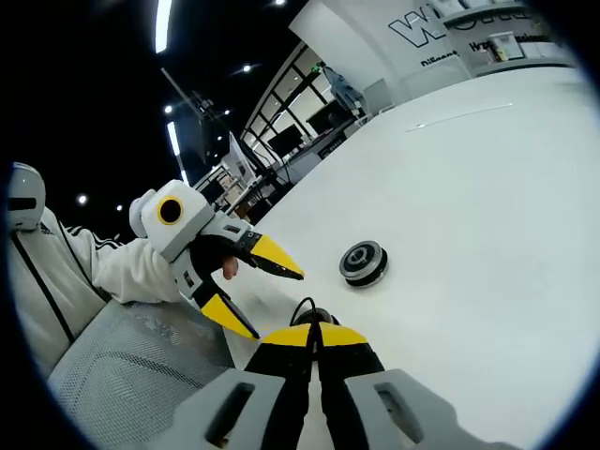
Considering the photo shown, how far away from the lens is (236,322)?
12.4cm

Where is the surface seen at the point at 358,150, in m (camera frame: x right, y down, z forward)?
(0.147, -0.244, 0.561)

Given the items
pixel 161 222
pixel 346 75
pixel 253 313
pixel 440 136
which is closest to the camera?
pixel 161 222

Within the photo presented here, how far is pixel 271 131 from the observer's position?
4.614 meters

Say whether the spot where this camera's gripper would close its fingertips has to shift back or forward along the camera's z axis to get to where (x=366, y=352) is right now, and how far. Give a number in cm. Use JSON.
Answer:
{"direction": "back", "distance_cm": 5.7}

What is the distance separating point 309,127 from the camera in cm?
388.8

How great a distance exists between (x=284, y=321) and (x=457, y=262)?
17.3 centimetres

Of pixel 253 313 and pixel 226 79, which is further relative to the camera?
pixel 226 79

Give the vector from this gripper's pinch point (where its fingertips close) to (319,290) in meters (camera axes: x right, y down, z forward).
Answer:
(0.005, 0.001, 0.075)

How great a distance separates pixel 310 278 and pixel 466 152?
26.7 cm

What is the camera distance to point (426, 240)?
5.99 inches

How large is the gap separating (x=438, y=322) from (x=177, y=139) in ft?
12.127

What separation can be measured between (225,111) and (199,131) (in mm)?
3951

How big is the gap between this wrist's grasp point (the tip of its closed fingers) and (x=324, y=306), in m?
0.052

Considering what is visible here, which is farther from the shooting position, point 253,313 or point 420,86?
point 420,86

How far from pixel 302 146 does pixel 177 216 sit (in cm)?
285.7

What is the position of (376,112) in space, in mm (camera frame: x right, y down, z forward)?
(794, -1428, 1997)

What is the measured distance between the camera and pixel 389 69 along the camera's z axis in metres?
1.598

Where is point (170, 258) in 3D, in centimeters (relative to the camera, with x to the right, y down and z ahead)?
(-14.7, 2.9, 16.8)

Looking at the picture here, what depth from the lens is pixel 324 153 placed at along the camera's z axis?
2163mm

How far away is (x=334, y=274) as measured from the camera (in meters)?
0.205

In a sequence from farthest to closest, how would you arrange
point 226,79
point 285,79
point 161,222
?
point 285,79
point 226,79
point 161,222

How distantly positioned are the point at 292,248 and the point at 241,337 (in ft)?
0.539

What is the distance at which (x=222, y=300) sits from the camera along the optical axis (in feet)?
0.439

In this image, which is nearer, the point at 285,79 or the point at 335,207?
the point at 335,207

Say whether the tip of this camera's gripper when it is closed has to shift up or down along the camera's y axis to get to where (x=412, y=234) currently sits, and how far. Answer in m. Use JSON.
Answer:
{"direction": "up", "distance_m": 0.057}

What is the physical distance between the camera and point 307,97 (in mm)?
3327
